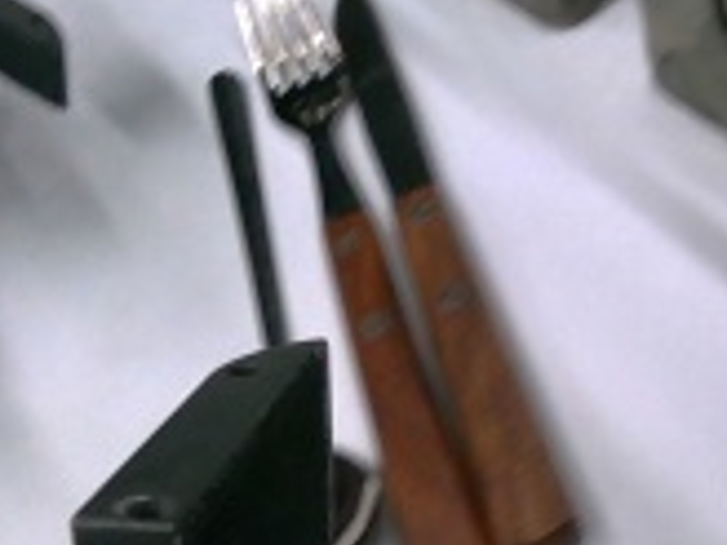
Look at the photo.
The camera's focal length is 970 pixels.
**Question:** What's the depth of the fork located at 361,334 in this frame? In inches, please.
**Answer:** 8.3 in.

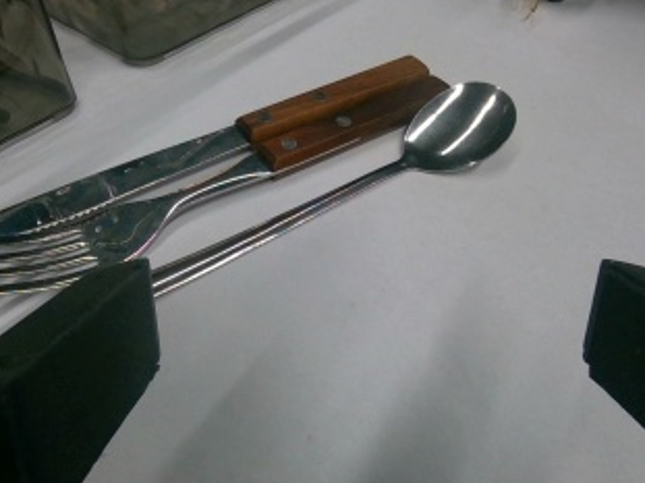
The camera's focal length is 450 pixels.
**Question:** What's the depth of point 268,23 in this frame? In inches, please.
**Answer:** 9.5 in.

